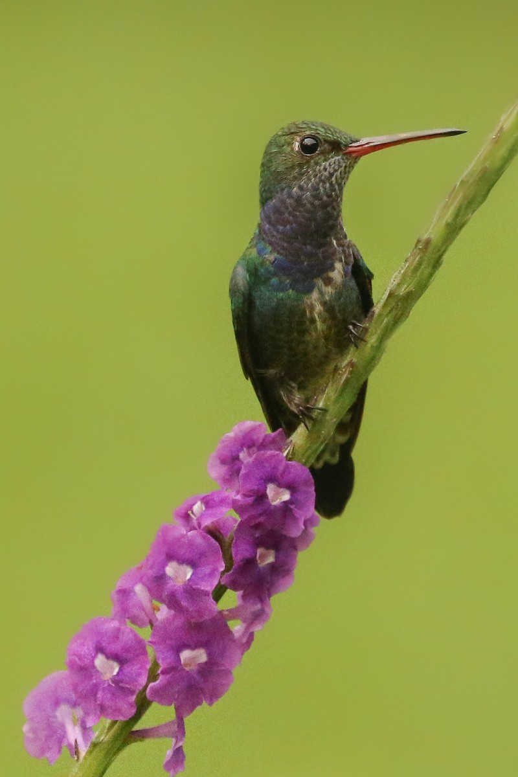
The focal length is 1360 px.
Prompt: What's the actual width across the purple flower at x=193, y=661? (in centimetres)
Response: approximately 1.7 centimetres

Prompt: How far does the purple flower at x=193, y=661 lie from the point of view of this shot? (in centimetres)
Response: approximately 26.3 centimetres

